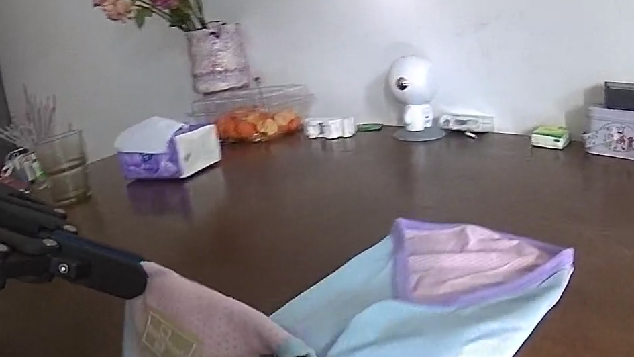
garment (x, y):
column 424, row 321
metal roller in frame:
no
tissue box (x, y):
column 169, row 149
